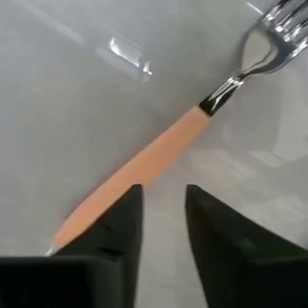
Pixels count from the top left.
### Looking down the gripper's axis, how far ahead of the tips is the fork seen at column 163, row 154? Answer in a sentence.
Only counting the approach direction, the fork seen at column 163, row 154 is forward of the fingertip plane by 4.5 centimetres.

